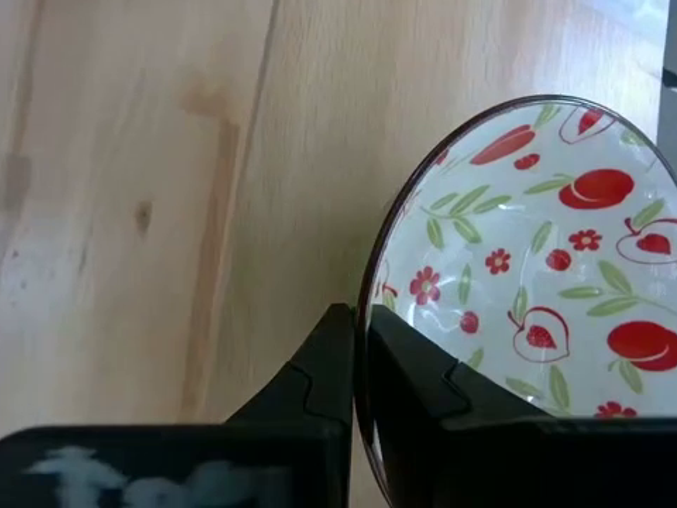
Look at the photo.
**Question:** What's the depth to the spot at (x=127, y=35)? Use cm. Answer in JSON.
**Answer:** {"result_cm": 27.0}

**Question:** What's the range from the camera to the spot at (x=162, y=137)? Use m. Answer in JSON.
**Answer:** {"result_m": 0.276}

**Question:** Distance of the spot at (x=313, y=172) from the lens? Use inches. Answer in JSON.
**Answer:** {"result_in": 6.2}

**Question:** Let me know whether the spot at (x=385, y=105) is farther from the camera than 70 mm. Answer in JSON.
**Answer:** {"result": true}

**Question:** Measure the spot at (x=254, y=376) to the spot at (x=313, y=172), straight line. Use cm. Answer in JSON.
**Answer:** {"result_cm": 7.1}

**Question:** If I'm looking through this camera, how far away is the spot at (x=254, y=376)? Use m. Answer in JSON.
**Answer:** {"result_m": 0.147}

